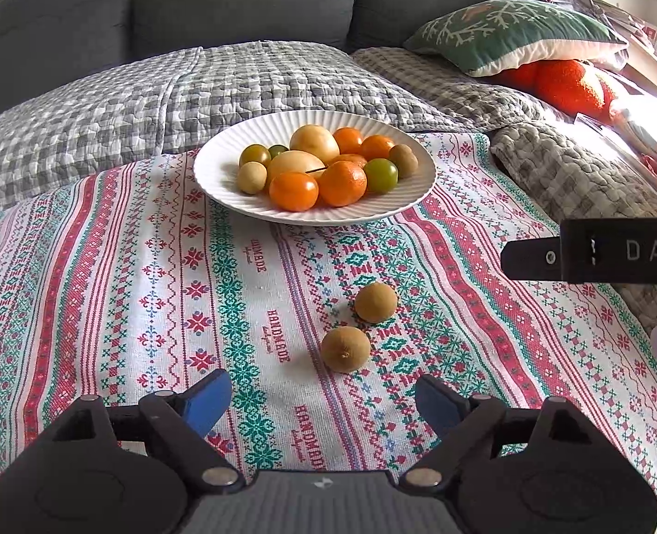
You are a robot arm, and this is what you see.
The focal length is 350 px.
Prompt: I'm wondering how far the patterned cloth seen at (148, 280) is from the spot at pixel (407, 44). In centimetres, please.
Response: 79.1 centimetres

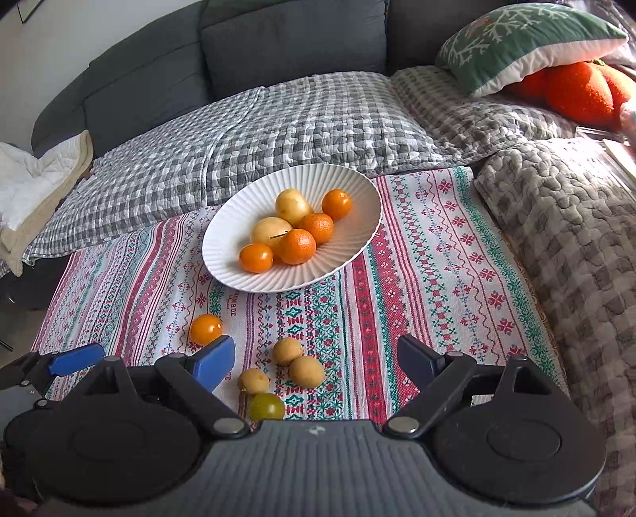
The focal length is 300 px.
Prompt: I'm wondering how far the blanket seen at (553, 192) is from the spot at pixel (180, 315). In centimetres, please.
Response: 43.7 centimetres

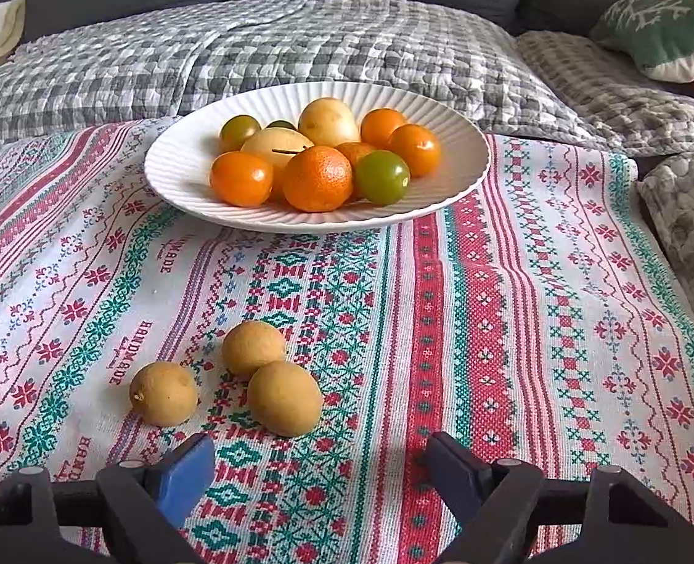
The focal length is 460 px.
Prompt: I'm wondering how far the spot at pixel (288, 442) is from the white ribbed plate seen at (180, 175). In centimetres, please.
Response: 17.3 centimetres

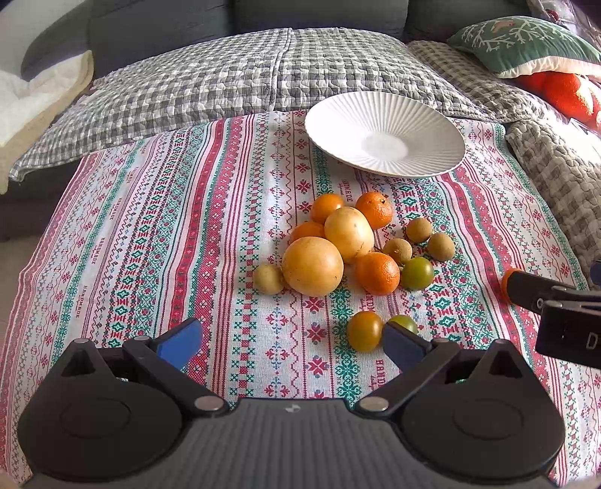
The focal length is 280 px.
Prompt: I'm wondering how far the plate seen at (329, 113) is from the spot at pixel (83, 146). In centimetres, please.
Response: 49.8 centimetres

